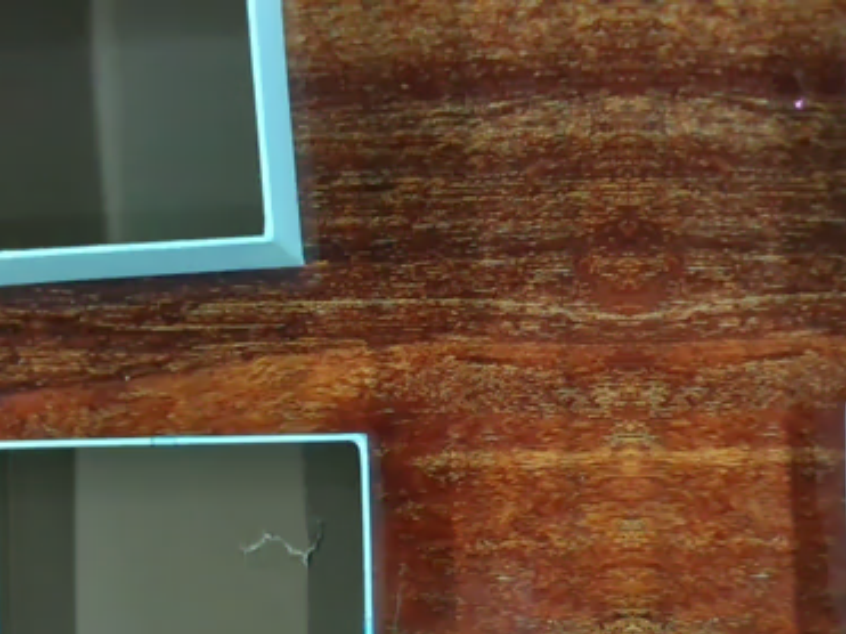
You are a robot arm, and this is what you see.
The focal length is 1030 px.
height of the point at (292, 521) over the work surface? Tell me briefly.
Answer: Its height is 0.0 inches.
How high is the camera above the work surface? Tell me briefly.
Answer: The camera is at 17.6 inches.
